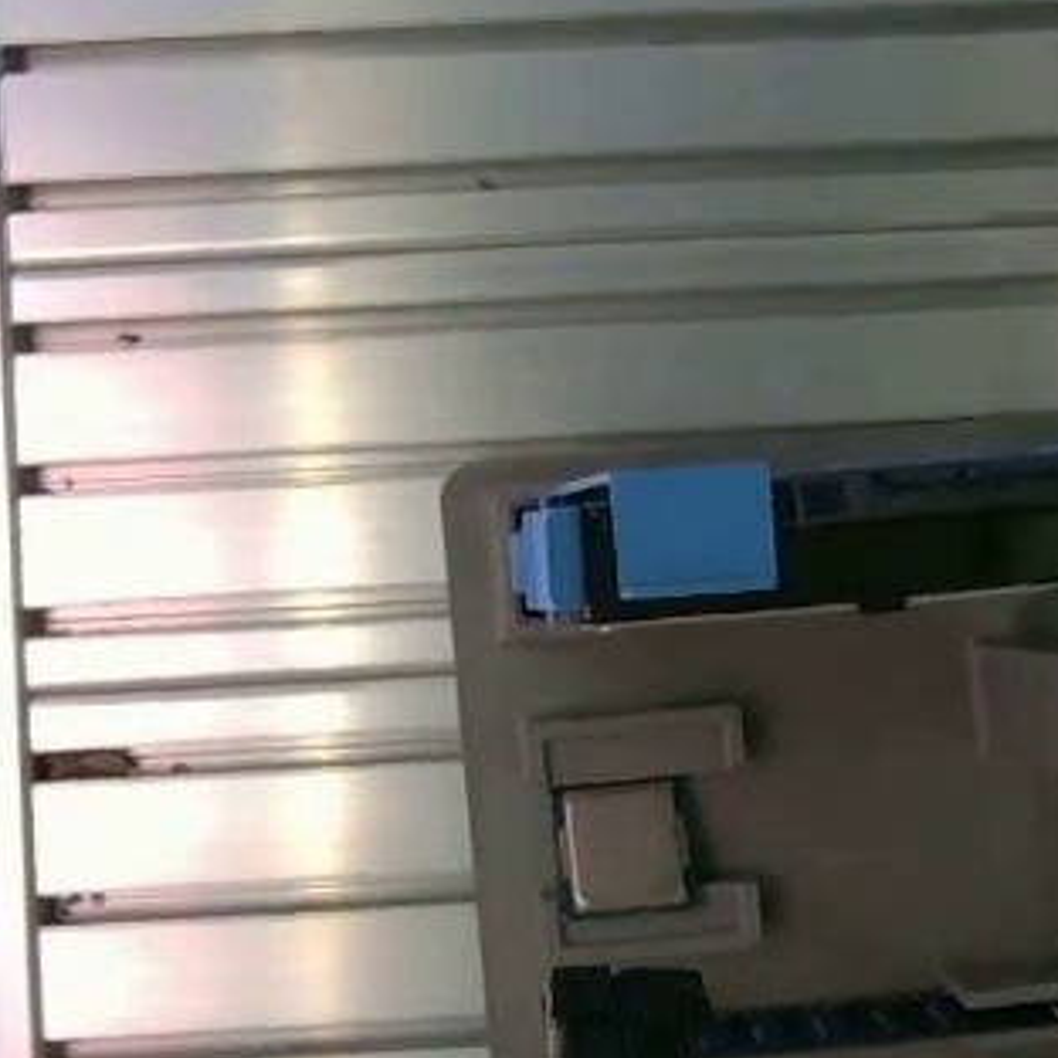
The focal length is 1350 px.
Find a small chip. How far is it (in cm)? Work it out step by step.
Position in the image: (625, 856)
Edge pixels: (619, 788), (630, 913)
Size in pixels = sqrt((630 - 619)^2 + (913 - 788)^2) = 125 px
Physical size ≈ 3.3 cm
Distance = focal length * physical size / size in pixels = 1350 * 3.3 / 125 = 35.6 cm
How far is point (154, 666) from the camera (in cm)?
37.4
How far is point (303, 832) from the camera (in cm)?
37.2
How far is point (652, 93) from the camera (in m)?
0.381
